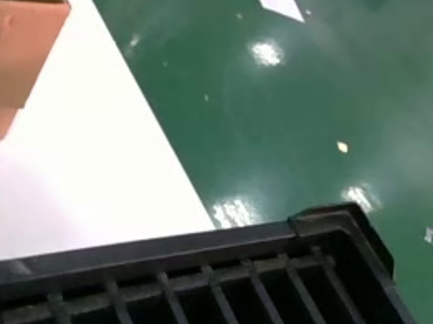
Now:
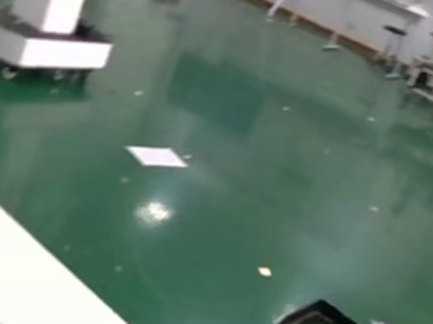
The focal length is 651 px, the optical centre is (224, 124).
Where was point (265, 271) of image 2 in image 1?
[342, 147]
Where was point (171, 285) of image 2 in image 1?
[249, 129]
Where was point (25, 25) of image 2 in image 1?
out of view
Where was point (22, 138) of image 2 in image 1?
out of view
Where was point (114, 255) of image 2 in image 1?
[207, 84]
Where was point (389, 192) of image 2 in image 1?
out of view
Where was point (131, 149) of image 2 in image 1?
out of view
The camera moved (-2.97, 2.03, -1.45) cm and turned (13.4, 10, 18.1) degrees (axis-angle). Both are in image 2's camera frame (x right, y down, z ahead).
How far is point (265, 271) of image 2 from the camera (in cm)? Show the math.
Same point in image 1: (342, 147)
Lens distortion: small
Corrected for the turn = (342, 147) rotated by (-13.4, -10, -18.1) degrees = (256, 279)
Disparity in x = 256 − 265 = -9 px, too small to triangulate
Depth by eye ≈ 238.7 cm
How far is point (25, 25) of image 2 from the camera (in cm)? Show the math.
Same point in image 1: out of view, so can't triangulate
Depth by eye ≈ 319.8 cm
